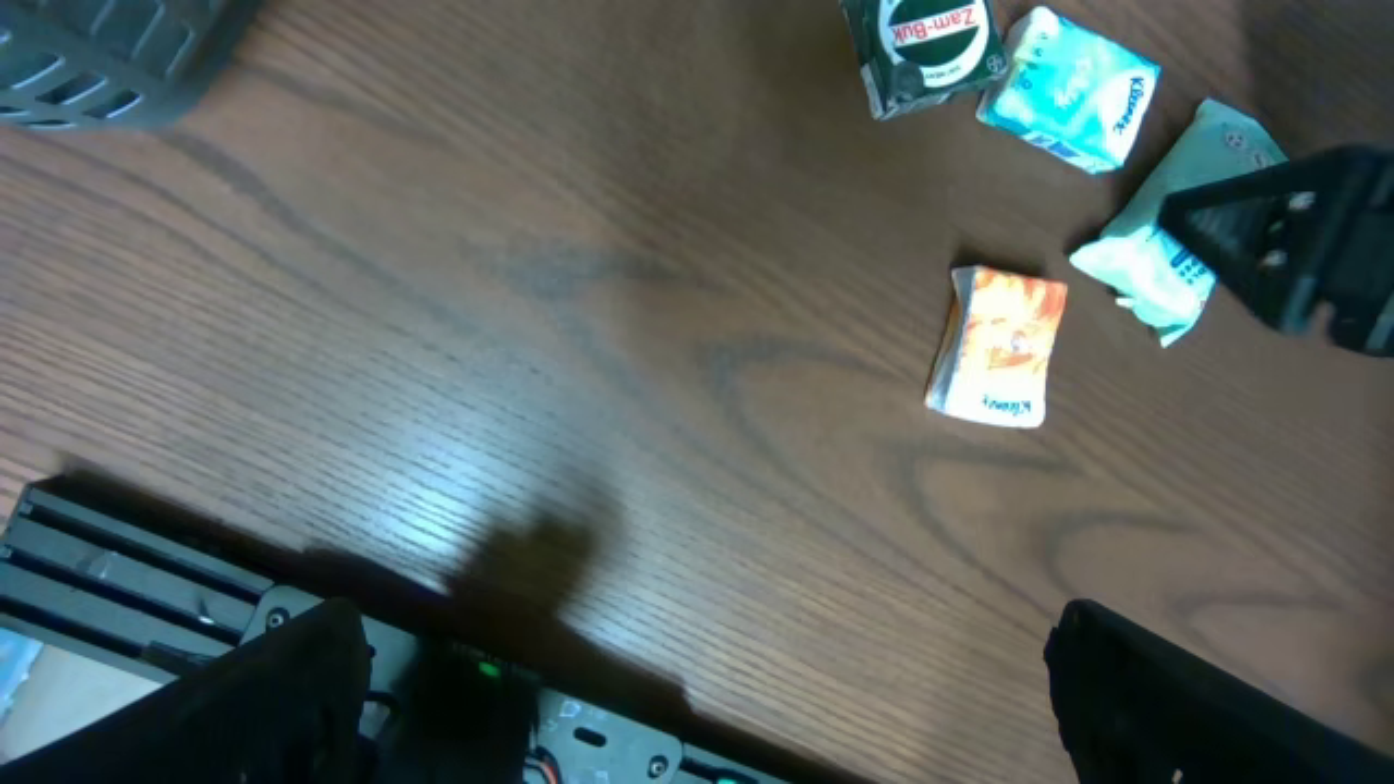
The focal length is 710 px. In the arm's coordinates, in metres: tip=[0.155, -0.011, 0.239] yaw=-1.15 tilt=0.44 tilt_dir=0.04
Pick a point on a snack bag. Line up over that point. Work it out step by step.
Snack bag: at (1072, 99)
Going straight down, the gripper lands at: (610, 435)
Error right in the image ≈ 0.218 m
Error up in the image ≈ 0.164 m
Image right, in the arm's axes = (cos(yaw), sin(yaw)) = (cos(-1.15), sin(-1.15)) = (0.408, -0.913)
Image up, in the arm's axes = (-sin(yaw), cos(yaw)) = (0.913, 0.408)
Move = error right × image right + error up × image up = 0.218 × (0.408, -0.913) + 0.164 × (0.913, 0.408) = (0.239, -0.132) m
New position = tip + move = (0.155, -0.011) + (0.239, -0.132) = (0.394, -0.143) m
Distance to move = √(0.239² + (-0.132)²) = 0.273 m
Lined up to begin with (within 0.02 m)? 0.273 ≥ 0.02, so no
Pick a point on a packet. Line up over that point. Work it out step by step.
Packet: at (1009, 305)
Going straight down, the gripper lands at: (610, 435)
Error right in the image ≈ 0.187 m
Error up in the image ≈ 0.064 m
Image right, in the arm's axes = (cos(yaw), sin(yaw)) = (cos(-1.15), sin(-1.15)) = (0.408, -0.913)
Image up, in the arm's axes = (-sin(yaw), cos(yaw)) = (0.913, 0.408)
Move = error right × image right + error up × image up = 0.187 × (0.408, -0.913) + 0.064 × (0.913, 0.408) = (0.135, -0.145) m
New position = tip + move = (0.155, -0.011) + (0.135, -0.145) = (0.290, -0.156) m
Distance to move = √(0.135² + (-0.145)²) = 0.198 m
Lined up to begin with (within 0.02 m)? 0.198 ≥ 0.02, so no
